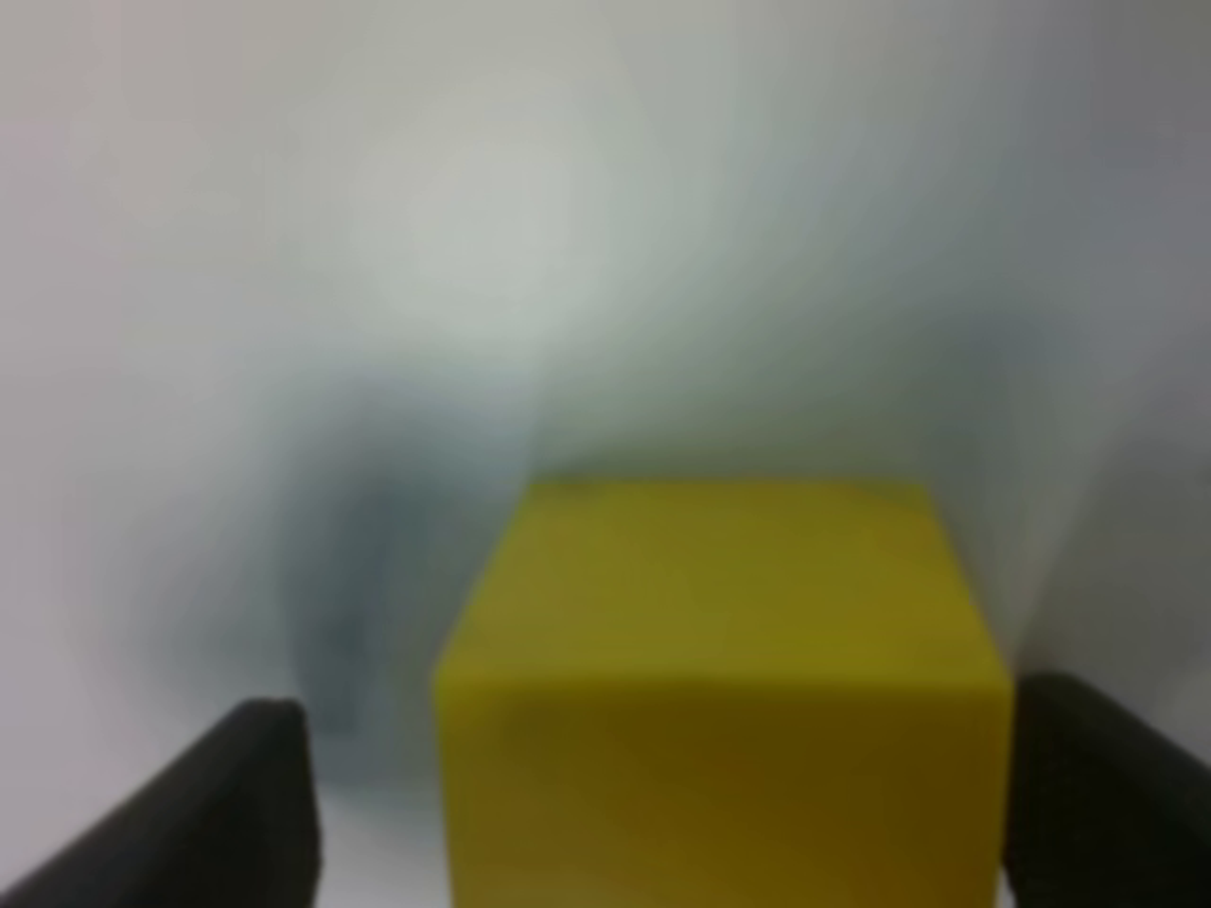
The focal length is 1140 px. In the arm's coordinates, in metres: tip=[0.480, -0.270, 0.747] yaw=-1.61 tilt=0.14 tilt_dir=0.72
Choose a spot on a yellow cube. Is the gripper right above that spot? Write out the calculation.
Yellow cube: pixel (719, 683)
Spot straight below the gripper: (646, 753)
Gap right in the image ≈ 0.007 m
Gap up in the image ≈ 0.023 m
Image right, in the arm's axes = (cos(yaw), sin(yaw)) = (cos(-1.61), sin(-1.61)) = (-0.039, -0.999)
Image up, in the arm's axes = (-sin(yaw), cos(yaw)) = (0.999, -0.039)
Move = gap right · image right + gap up · image up = 0.007 · (-0.039, -0.999) + 0.023 · (0.999, -0.039) = (0.023, -0.008) m
Target = tip + move = (0.480, -0.270) + (0.023, -0.008) = (0.503, -0.278) m
Distance to move = √(0.023² + (-0.008)²) = 0.024 m
Lined up (within 0.02 m)? 0.024 ≥ 0.02, so no
